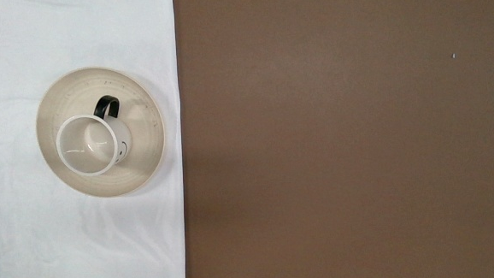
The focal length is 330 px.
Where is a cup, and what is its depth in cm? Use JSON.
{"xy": [93, 142], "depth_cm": 59.4}
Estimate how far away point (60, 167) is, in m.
0.592
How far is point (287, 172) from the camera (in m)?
0.612
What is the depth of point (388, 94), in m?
0.580
